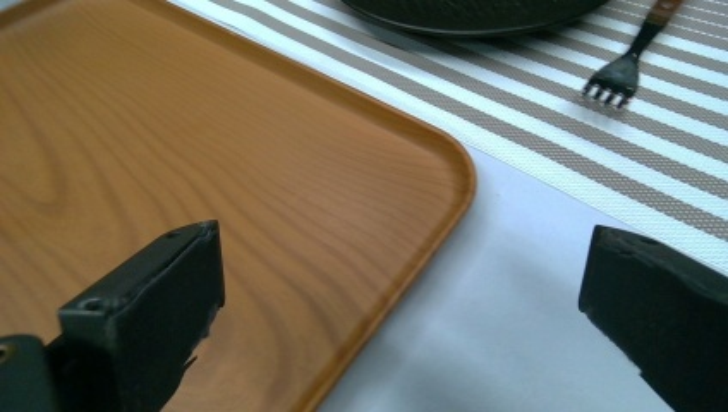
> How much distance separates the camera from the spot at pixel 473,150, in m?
Depth: 0.19 metres.
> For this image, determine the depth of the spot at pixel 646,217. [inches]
Roughly 6 inches.
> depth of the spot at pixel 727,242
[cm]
15 centimetres from the camera.
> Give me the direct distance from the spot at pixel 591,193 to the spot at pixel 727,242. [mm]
I'd say 52 millimetres.
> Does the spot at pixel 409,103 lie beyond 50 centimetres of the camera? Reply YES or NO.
NO
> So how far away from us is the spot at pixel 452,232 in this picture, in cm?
The spot at pixel 452,232 sits about 17 centimetres away.
